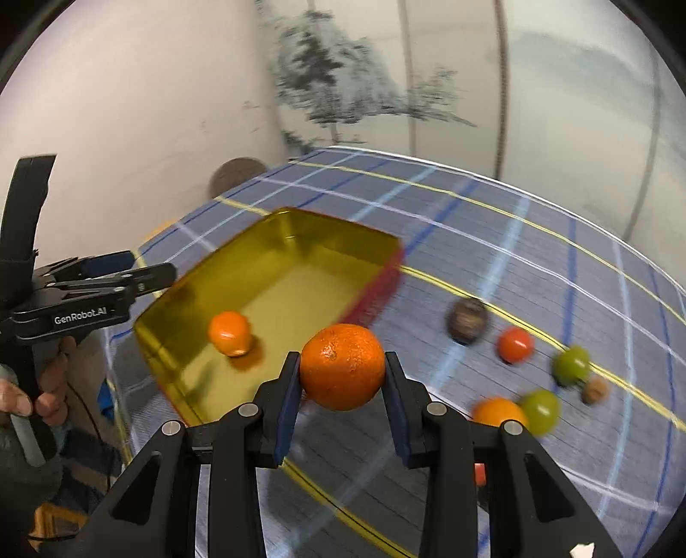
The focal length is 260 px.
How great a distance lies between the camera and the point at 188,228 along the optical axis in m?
0.438

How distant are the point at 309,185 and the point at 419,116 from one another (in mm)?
777

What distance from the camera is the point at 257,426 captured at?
0.236ft

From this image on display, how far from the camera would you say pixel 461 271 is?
0.888 ft

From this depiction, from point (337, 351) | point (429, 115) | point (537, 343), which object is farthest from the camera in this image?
point (429, 115)

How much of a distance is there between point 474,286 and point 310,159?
1.767ft

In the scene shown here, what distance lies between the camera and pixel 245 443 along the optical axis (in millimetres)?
64

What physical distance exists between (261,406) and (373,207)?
360 mm

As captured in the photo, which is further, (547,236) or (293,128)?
(293,128)

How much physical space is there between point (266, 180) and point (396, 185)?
0.962 feet

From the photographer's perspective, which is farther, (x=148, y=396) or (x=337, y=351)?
(x=148, y=396)

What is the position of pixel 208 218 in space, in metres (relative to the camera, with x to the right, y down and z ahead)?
(-0.256, -0.141, 0.453)

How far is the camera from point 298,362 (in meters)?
0.108

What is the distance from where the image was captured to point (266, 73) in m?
1.271

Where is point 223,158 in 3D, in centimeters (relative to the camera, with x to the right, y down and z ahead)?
(-75.5, -86.2, 142.8)

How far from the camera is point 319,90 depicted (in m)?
1.137

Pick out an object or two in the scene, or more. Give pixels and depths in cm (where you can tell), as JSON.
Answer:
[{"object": "dark brown fruit", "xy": [467, 320], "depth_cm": 19.8}, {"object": "small nut", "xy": [595, 389]}, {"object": "red tomato", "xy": [515, 344], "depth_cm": 17.4}]

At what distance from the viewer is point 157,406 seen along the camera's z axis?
0.191 meters
